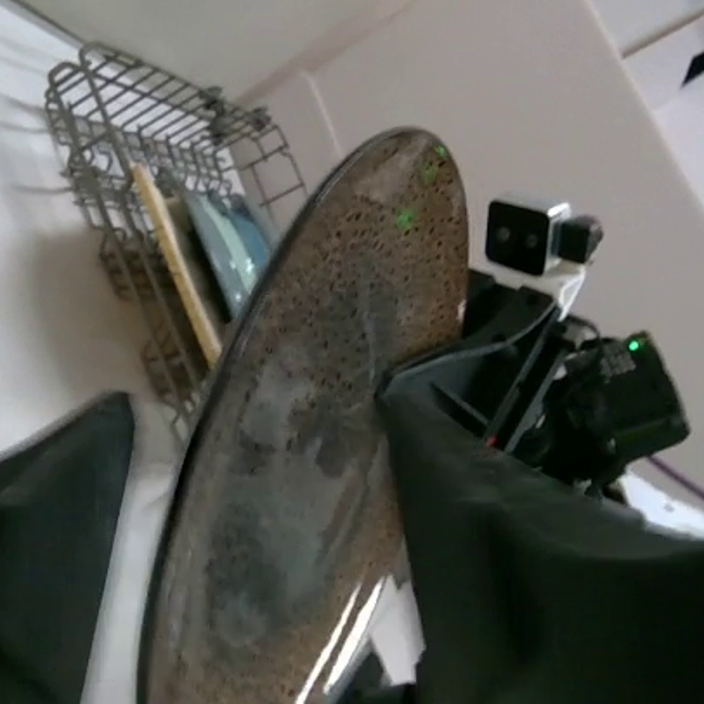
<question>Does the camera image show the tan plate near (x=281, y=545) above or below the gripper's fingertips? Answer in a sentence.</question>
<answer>The tan plate near (x=281, y=545) appears below the gripper's fingertips in the camera image.</answer>
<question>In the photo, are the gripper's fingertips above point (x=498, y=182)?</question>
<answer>No.</answer>
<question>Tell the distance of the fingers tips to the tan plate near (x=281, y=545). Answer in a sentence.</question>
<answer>The gap is 10.5 cm.</answer>
